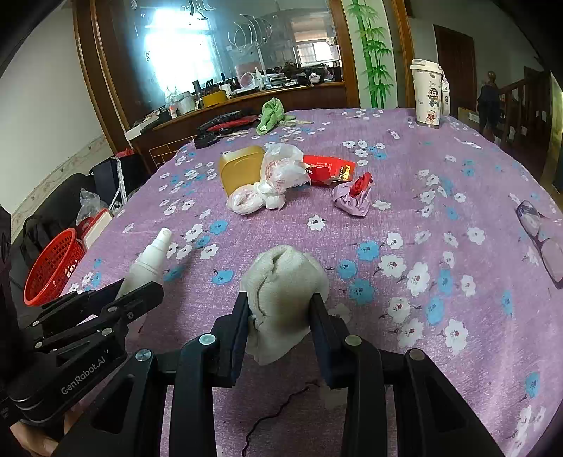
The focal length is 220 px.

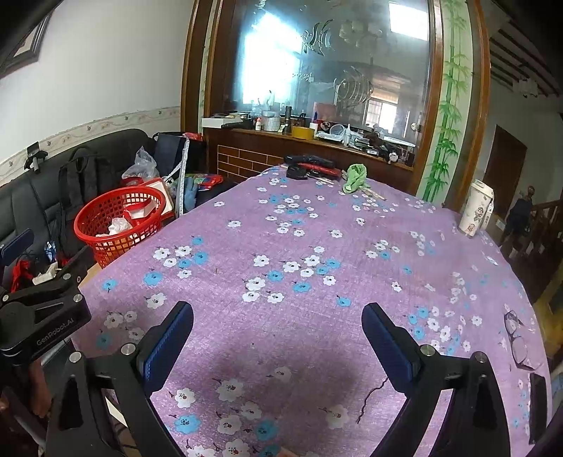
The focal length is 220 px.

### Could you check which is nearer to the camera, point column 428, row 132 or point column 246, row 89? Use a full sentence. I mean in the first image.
Comparing point column 428, row 132 and point column 246, row 89, the smaller distance from the camera belongs to point column 428, row 132.

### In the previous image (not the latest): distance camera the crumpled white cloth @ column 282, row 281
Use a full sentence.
Measured from the camera, the crumpled white cloth @ column 282, row 281 is 10.4 centimetres away.

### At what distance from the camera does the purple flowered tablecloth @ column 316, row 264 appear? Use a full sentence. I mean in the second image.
The photo places the purple flowered tablecloth @ column 316, row 264 at a depth of 33.0 centimetres.

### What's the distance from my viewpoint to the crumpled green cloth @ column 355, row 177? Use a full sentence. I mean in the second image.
Along the camera's viewing axis, the crumpled green cloth @ column 355, row 177 is 63.7 centimetres out.

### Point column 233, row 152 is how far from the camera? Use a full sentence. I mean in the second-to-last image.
Measured from the camera, point column 233, row 152 is 24.2 centimetres away.

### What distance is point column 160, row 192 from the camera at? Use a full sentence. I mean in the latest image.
The distance from the camera to point column 160, row 192 comes out to 40.6 centimetres.

